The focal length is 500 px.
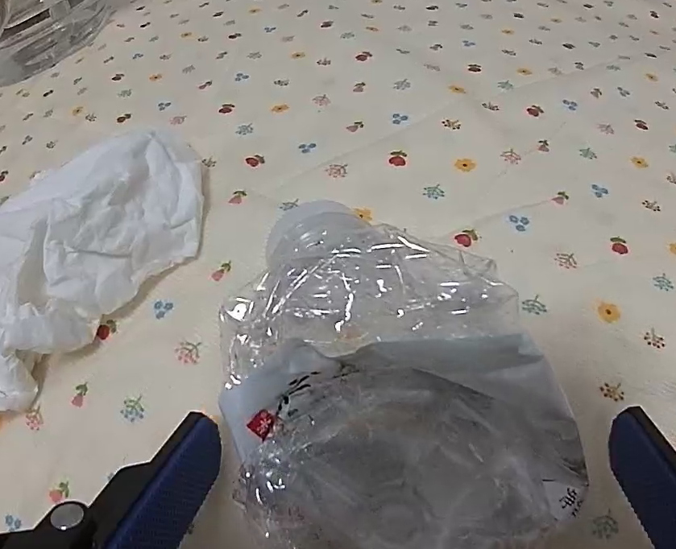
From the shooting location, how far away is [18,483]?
0.393 ft

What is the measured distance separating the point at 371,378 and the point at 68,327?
0.102 metres

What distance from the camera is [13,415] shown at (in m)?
0.133

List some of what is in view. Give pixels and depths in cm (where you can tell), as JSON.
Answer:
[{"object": "flowered tablecloth", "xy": [494, 107], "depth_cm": 20.5}, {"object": "crumpled white tissue", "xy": [83, 252], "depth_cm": 14.2}, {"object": "crushed clear plastic bottle", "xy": [397, 429]}]

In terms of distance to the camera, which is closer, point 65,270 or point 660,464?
point 660,464

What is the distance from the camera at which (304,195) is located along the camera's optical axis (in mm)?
179

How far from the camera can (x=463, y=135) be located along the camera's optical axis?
19.4 cm

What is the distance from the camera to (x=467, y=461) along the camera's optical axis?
9.0cm

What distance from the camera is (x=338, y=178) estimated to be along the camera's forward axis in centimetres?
18.3

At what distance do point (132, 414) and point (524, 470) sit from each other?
107mm

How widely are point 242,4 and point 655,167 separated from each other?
0.902 feet

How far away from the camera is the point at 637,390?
0.403 feet

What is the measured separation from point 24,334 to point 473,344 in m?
0.128

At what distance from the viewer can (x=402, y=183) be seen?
0.180m

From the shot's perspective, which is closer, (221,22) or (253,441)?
(253,441)

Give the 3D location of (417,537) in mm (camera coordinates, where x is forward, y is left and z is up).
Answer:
(87, -14, -52)

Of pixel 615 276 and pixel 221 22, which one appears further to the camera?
pixel 221 22

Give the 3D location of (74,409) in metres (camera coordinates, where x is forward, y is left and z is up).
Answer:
(0.134, 0.083, -0.041)
